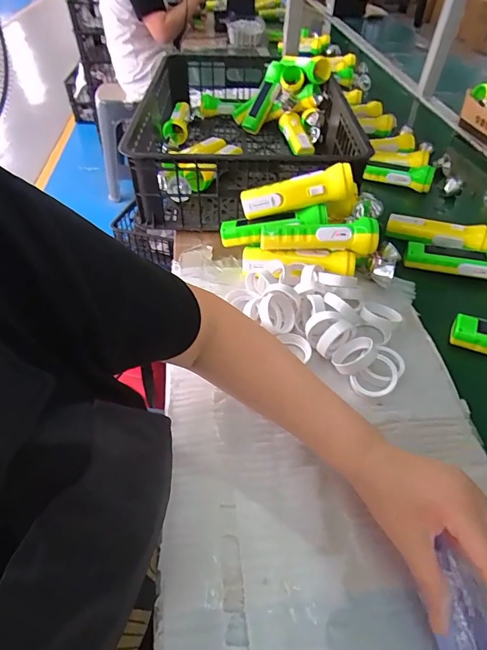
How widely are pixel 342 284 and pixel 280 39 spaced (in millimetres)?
929

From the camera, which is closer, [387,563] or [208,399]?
[387,563]

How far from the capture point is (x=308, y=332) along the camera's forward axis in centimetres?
49.4

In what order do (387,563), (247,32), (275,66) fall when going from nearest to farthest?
(387,563) < (275,66) < (247,32)

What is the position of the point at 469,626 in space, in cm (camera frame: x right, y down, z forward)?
(16.1, 21.5, 28.4)

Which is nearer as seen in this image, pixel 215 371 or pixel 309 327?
pixel 215 371

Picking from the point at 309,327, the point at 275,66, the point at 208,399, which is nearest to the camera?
the point at 208,399

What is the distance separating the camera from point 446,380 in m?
0.481

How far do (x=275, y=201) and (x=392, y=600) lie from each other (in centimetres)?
47.1

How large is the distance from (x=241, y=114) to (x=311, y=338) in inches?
22.99

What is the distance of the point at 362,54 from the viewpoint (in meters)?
1.128

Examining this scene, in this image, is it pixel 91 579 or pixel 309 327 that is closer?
pixel 91 579

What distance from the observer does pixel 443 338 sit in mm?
563

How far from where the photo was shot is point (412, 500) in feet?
0.997

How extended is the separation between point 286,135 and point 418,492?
739mm

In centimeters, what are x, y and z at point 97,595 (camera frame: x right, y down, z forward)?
(-8.2, 15.1, 22.3)

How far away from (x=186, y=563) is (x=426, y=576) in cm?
19.3

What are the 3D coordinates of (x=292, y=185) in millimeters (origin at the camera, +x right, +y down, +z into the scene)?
(68, -195, 556)

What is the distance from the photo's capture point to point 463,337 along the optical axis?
1.667 feet

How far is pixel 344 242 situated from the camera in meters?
0.546

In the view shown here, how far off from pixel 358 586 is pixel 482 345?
324mm

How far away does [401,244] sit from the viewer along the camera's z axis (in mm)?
670

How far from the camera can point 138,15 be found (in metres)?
1.044
